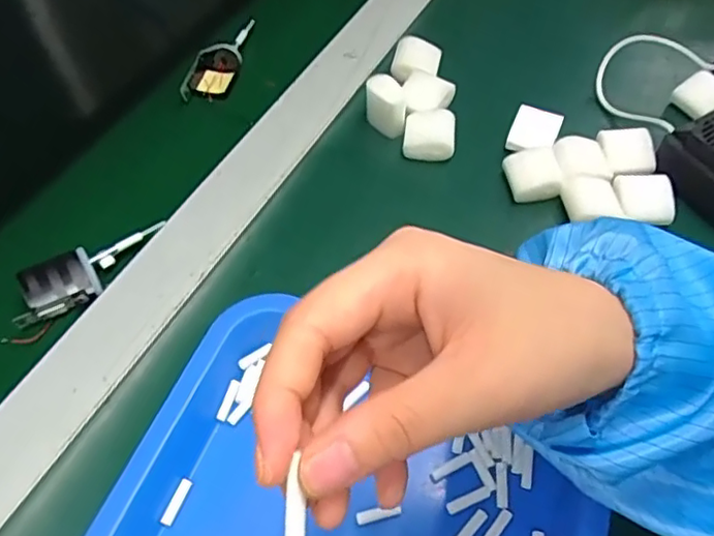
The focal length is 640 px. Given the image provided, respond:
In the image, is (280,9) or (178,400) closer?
(178,400)

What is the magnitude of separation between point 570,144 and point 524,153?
34 mm

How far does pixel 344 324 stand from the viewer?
0.17 metres

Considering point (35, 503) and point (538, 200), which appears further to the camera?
point (538, 200)

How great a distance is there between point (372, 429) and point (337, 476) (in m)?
0.01

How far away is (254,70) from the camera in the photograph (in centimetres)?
54.0

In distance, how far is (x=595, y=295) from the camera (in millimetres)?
200

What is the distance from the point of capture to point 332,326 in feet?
0.56

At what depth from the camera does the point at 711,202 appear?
41.9cm

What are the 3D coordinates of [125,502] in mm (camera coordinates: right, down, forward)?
(-113, 115, 317)

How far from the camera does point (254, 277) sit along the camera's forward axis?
41.9 cm

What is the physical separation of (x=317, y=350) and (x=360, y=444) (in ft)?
0.09

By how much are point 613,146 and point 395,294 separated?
0.34m

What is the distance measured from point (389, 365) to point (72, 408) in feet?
0.76

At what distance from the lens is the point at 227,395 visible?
35.7cm

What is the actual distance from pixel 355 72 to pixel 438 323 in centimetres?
41.6

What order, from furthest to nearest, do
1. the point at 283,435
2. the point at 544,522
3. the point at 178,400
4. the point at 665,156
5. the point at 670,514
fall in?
the point at 665,156
the point at 178,400
the point at 544,522
the point at 670,514
the point at 283,435

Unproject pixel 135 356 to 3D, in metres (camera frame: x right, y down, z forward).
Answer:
(-0.129, 0.052, 0.379)

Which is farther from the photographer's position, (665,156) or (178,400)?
(665,156)

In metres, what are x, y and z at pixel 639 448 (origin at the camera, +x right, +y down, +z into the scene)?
(0.092, 0.059, 0.204)

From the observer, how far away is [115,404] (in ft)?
1.18

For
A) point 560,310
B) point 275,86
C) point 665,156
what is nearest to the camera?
point 560,310

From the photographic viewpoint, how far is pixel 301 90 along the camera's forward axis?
52.3 centimetres
